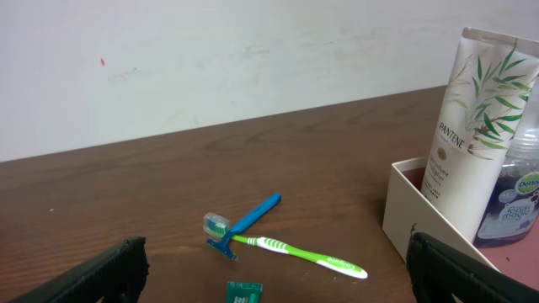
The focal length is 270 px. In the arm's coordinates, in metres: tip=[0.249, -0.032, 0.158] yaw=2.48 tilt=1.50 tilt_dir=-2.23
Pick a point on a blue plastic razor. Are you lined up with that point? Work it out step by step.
Blue plastic razor: pixel (272, 201)
Where the gripper would land if lowered straight down: below the image
Gap right in the image ≈ -0.012 m
Gap up in the image ≈ 0.215 m
Image right, in the arm's axes = (cos(yaw), sin(yaw)) = (cos(2.48), sin(2.48)) = (-0.789, 0.614)
Image up, in the arm's axes = (-sin(yaw), cos(yaw)) = (-0.614, -0.789)
Move = gap right · image right + gap up · image up = -0.012 · (-0.789, 0.614) + 0.215 · (-0.614, -0.789) = (-0.123, -0.177) m
New position = tip + move = (0.249, -0.032) + (-0.123, -0.177) = (0.126, -0.209) m
Length of the move = √((-0.123)² + (-0.177)²) = 0.216 m
Lined up (within 0.02 m)? 0.216 ≥ 0.02, so no
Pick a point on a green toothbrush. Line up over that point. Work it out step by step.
Green toothbrush: pixel (216, 223)
Where the gripper would land if lowered straight down: below the image
Gap right in the image ≈ -0.078 m
Gap up in the image ≈ 0.169 m
Image right, in the arm's axes = (cos(yaw), sin(yaw)) = (cos(2.48), sin(2.48)) = (-0.789, 0.614)
Image up, in the arm's axes = (-sin(yaw), cos(yaw)) = (-0.614, -0.789)
Move = gap right · image right + gap up · image up = -0.078 · (-0.789, 0.614) + 0.169 · (-0.614, -0.789) = (-0.042, -0.181) m
New position = tip + move = (0.249, -0.032) + (-0.042, -0.181) = (0.207, -0.213) m
Length of the move = √((-0.042)² + (-0.181)²) = 0.186 m
Lined up before the move (within 0.02 m)? 0.186 ≥ 0.02, so no
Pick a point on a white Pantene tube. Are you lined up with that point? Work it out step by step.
White Pantene tube: pixel (494, 71)
Where the gripper would land if lowered straight down: below the image
Gap right in the image ≈ 0.145 m
Gap up in the image ≈ 0.110 m
Image right, in the arm's axes = (cos(yaw), sin(yaw)) = (cos(2.48), sin(2.48)) = (-0.789, 0.614)
Image up, in the arm's axes = (-sin(yaw), cos(yaw)) = (-0.614, -0.789)
Move = gap right · image right + gap up · image up = 0.145 · (-0.789, 0.614) + 0.110 · (-0.614, -0.789) = (-0.182, 0.002) m
New position = tip + move = (0.249, -0.032) + (-0.182, 0.002) = (0.067, -0.030) m
Length of the move = √((-0.182)² + 0.002²) = 0.182 m
Lined up (within 0.02 m)? 0.182 ≥ 0.02, so no
